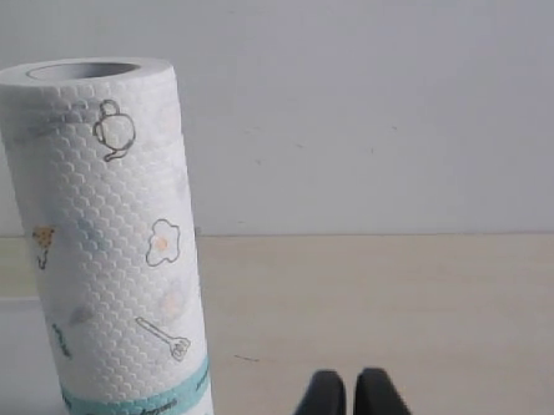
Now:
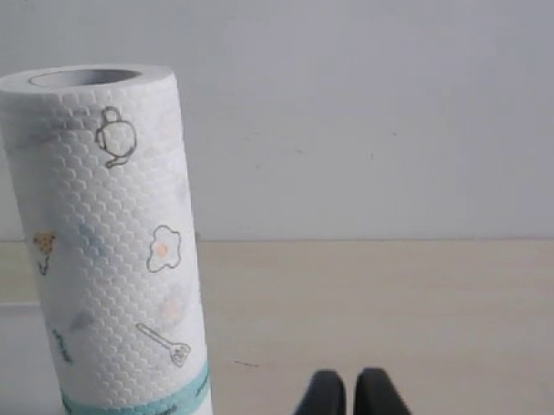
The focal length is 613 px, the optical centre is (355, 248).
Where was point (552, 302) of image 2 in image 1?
[552, 296]
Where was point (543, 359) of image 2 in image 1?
[543, 353]
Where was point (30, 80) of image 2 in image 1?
[28, 73]
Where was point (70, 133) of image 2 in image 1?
[68, 127]
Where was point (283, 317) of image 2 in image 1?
[283, 311]
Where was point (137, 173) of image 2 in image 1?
[137, 167]
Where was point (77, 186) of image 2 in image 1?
[76, 179]
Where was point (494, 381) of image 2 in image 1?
[494, 376]
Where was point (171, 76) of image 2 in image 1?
[170, 69]
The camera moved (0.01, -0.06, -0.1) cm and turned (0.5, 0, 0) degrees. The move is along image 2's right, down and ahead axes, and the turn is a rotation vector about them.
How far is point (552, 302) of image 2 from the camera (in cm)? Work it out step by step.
Match in image 1: (552, 296)
Lens distortion: small
Corrected for the turn = (552, 296) rotated by (-0.5, 0, 0) degrees = (552, 301)
Shift in y = 301 − 302 = -1 px, too small to triangulate
Depth ≈ 58.3 cm
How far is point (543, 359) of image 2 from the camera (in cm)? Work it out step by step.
Match in image 1: (543, 353)
Lens distortion: small
Corrected for the turn = (543, 353) rotated by (-0.5, 0, 0) degrees = (543, 359)
Shift in x = 543 − 543 = 0 px, too small to triangulate
Depth ≈ 50.0 cm
